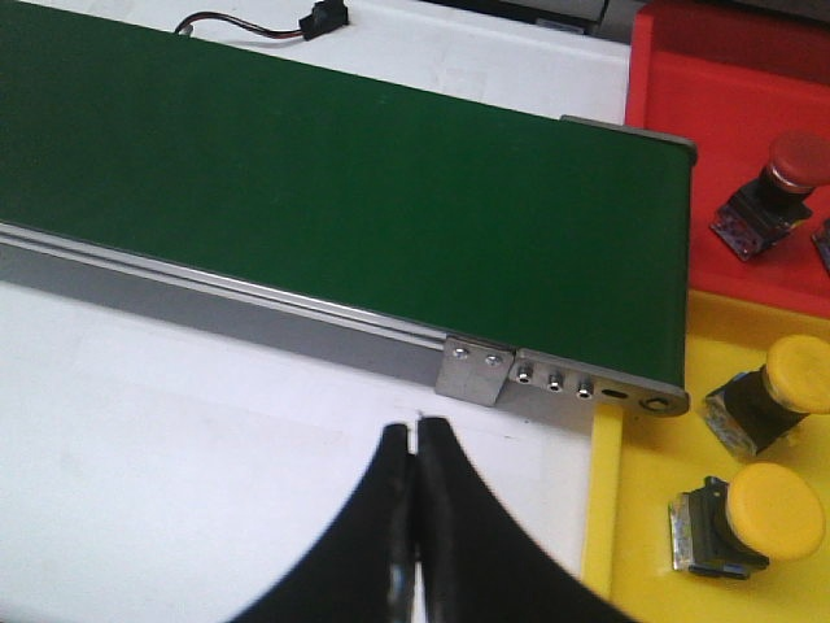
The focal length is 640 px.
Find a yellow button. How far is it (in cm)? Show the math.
Location: (773, 509)
Opposite edges: (745, 543), (805, 483)
Size in the image = √((805 - 745)² + (543 - 483)²) = 85 px
Actual size ≈ 3.5 cm
Depth = focal length · actual size / size in the image = 640 · 3.5 / 85 = 26.4 cm
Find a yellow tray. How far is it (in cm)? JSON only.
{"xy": [650, 460], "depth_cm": 34.1}
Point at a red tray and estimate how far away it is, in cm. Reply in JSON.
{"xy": [728, 78], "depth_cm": 49.0}
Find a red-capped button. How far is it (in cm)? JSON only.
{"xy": [799, 155], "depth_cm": 34.8}
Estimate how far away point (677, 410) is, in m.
0.296
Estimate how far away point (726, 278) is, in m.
0.362
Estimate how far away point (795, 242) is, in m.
0.414
